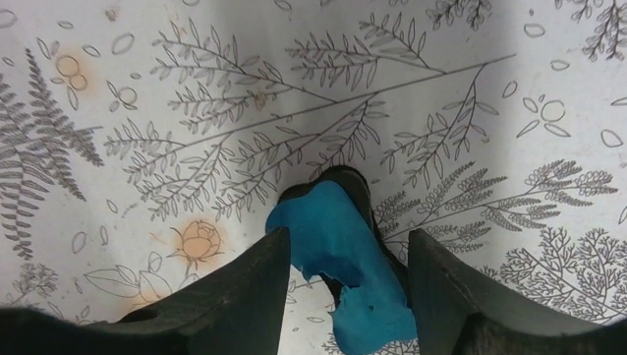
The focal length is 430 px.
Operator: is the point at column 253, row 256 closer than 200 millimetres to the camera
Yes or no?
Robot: yes
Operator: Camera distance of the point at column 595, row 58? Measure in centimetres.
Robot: 13.7 centimetres
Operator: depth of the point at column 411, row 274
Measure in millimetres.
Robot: 136 millimetres
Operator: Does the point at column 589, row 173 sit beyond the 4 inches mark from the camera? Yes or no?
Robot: yes
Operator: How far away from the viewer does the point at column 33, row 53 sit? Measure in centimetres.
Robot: 16.9 centimetres
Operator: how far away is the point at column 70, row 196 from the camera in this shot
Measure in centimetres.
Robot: 18.7 centimetres
